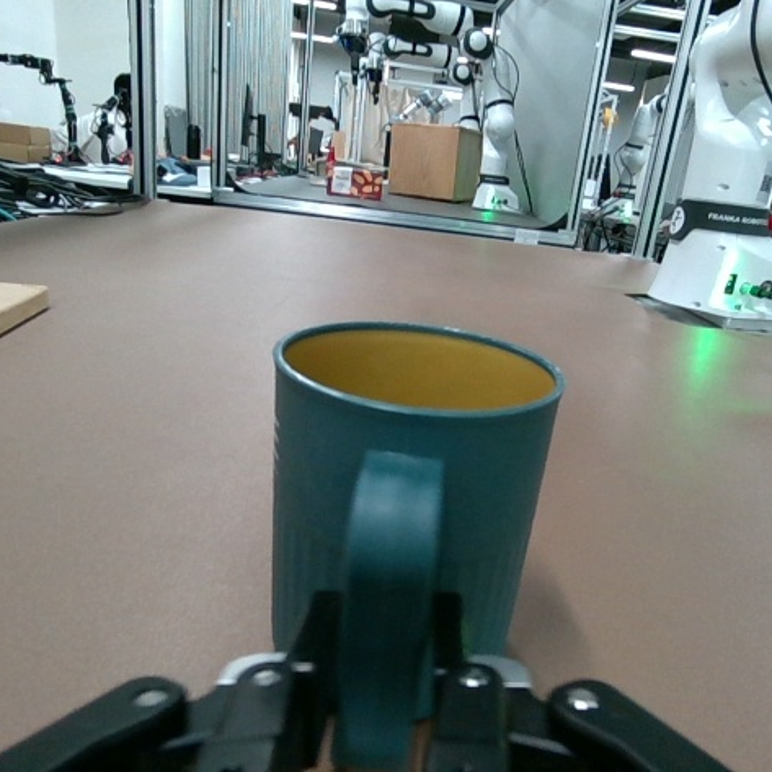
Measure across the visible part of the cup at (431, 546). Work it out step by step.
Physical size ≈ 6.8 cm
Edge pixels: (275, 545), (526, 547)
Size in pixels = √((526 - 275)² + (547 - 545)²) = 251 px
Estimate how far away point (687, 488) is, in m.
0.339
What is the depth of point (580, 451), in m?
0.371
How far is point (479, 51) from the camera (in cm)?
236.2
